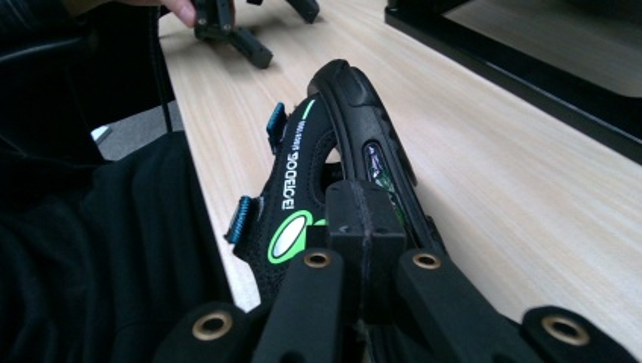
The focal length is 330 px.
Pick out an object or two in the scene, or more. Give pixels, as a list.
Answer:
- black sandal [333, 174]

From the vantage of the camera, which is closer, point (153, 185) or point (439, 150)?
point (439, 150)

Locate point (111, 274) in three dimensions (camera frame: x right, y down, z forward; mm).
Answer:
(-162, 73, 254)

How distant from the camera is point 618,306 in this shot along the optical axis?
14.5cm

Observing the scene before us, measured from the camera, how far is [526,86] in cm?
22.5

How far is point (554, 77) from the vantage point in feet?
0.722

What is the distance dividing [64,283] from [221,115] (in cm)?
17.6

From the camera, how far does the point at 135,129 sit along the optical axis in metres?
1.378

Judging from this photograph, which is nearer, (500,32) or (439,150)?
(439,150)

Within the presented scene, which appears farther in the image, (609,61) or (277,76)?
(277,76)

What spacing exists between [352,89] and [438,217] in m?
0.091

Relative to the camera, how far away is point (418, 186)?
0.670 ft

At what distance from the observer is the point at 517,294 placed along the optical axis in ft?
0.511

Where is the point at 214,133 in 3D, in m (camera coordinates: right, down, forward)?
(-0.091, -0.041, 0.282)

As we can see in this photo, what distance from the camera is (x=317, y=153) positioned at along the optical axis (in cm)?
14.2

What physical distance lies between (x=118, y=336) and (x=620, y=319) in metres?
0.286

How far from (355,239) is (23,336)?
0.812 feet

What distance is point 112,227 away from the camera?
0.919 feet
